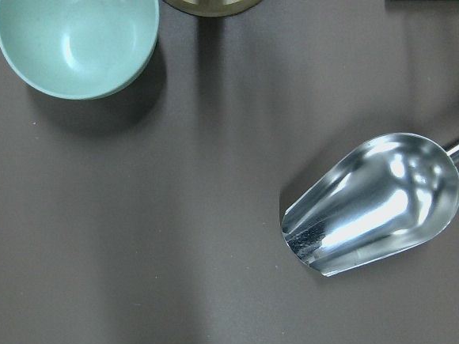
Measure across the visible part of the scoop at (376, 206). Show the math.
Actual span ~ 9.8 cm
Endpoints: (355, 149), (395, 253)
Apparent span = sqrt((395 - 355)**2 + (253 - 149)**2) = 111 px
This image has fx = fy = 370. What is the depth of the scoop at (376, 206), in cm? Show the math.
Distance = focal length * actual span / apparent span = 370 * 9.8 / 111 = 32.7 cm
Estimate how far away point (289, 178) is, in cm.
34.3
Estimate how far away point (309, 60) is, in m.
0.340
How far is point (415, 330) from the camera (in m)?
0.342
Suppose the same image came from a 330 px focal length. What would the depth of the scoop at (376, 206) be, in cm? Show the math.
Distance = focal length * actual span / apparent span = 330 * 9.8 / 111 = 29.1 cm
